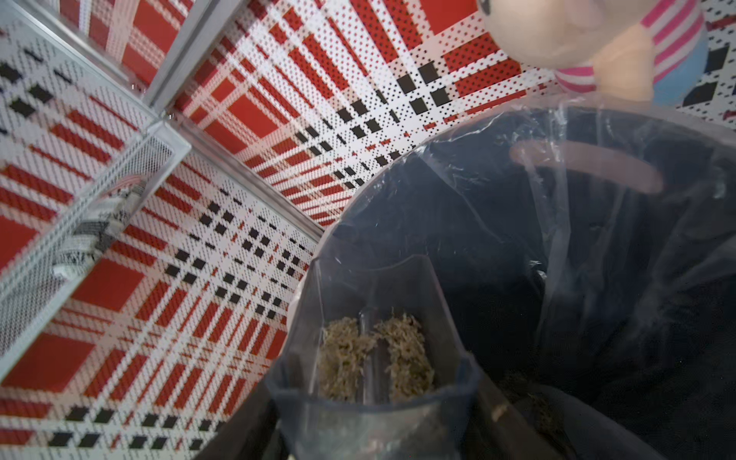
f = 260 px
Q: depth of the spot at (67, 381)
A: Approximately 395 millimetres.
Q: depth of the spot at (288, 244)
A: Approximately 715 millimetres.
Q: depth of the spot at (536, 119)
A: Approximately 161 millimetres.
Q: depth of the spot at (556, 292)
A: Approximately 204 millimetres.
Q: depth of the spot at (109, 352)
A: Approximately 432 millimetres.
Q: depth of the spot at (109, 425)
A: Approximately 428 millimetres.
